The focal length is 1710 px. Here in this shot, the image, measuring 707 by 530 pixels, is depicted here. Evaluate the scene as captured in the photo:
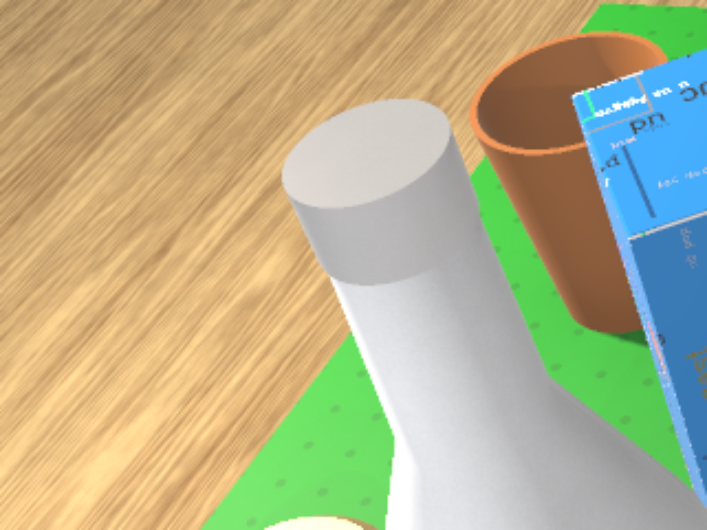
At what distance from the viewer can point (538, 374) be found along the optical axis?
1.039 ft

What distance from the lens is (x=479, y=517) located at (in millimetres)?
319

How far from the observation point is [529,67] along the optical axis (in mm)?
688

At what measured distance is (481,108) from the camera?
672 mm

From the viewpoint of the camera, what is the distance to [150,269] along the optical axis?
2189 millimetres

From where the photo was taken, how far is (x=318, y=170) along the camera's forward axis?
11.51 inches

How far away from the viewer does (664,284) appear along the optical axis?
42.8cm
